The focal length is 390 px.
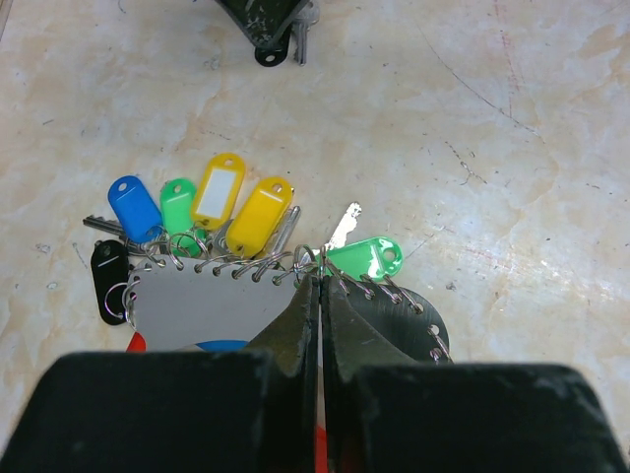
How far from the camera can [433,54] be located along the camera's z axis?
0.758ft

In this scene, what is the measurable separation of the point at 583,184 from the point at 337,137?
131 millimetres

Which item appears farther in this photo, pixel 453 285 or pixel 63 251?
pixel 63 251

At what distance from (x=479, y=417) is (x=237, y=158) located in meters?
0.212

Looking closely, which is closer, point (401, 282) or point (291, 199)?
point (401, 282)

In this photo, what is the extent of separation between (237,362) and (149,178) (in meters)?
0.223

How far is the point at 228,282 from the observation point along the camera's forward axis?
170 millimetres

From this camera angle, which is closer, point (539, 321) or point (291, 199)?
point (539, 321)

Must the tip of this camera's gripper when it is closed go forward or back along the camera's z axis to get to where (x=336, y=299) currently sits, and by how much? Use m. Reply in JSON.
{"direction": "back", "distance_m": 0.032}

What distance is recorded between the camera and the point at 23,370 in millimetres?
203

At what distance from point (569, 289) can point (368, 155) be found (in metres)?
0.120

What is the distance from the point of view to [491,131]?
21.0 centimetres

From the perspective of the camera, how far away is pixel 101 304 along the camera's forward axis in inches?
7.96

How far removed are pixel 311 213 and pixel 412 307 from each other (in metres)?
0.082

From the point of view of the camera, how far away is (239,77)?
246 millimetres

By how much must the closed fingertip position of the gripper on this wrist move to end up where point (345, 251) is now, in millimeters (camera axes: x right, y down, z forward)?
(12, -12, 43)

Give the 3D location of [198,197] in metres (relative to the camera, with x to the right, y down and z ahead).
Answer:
(-0.068, -0.022, 0.216)

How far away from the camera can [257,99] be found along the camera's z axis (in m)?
0.238

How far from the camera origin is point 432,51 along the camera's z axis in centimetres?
23.2

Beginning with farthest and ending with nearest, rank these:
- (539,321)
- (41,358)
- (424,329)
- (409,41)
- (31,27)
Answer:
(31,27), (409,41), (41,358), (539,321), (424,329)

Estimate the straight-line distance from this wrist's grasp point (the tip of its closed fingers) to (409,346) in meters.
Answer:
0.042

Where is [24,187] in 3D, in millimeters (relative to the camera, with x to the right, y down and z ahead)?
(-188, -31, 241)

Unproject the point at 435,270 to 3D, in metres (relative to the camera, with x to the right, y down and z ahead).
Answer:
(0.057, 0.016, 0.190)

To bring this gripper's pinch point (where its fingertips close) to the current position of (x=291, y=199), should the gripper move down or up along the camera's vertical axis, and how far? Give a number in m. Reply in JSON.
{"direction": "up", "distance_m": 0.040}

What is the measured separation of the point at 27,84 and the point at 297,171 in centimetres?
21.4

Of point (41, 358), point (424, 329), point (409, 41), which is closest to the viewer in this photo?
point (424, 329)

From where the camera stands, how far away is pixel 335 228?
0.670 feet
